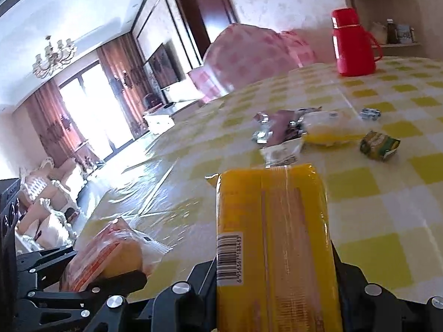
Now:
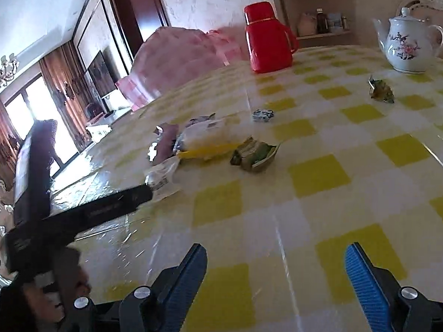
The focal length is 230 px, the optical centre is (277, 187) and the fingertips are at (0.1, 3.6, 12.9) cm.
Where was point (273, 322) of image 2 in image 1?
[428, 278]
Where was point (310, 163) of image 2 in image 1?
[426, 158]
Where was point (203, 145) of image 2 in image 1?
[325, 132]
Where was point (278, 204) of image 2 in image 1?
[410, 188]
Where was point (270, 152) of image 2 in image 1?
[394, 145]
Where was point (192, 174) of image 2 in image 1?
[315, 157]
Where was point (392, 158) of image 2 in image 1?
out of view
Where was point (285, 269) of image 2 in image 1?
[430, 238]
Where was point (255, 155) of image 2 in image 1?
[381, 145]
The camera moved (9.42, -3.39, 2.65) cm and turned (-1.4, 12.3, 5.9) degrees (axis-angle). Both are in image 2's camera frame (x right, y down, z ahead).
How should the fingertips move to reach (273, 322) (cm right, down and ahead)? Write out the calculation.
Same point in image 1: (428, 278)
Lens distortion: too large to triangulate
Estimated depth ≈ 13.6 cm
Right of the camera ≈ -0.2 cm
Down from the camera ≈ 9.2 cm
Offset = (right, down, depth) − fingertips = (-0.2, 9.2, 13.6) − (0.1, 3.6, 12.9) = (-0.3, 5.6, 0.7) cm
Between the fingers? no
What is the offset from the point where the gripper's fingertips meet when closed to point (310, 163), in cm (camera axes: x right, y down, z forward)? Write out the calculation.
Same point in image 1: (426, 158)
Lens distortion: too large to triangulate
Estimated depth ≈ 25.7 cm
Right of the camera = (x − centre x) × depth / focal length = (310 − 277) × 25.7 / 230 = 3.7 cm
Down from the camera = (y − centre y) × depth / focal length = (163 − 187) × 25.7 / 230 = -2.7 cm
Offset = (right, down, depth) − fingertips = (3.7, -2.7, 25.7) − (0.1, 3.6, 12.9) = (3.6, -6.3, 12.8) cm
Between the fingers? no
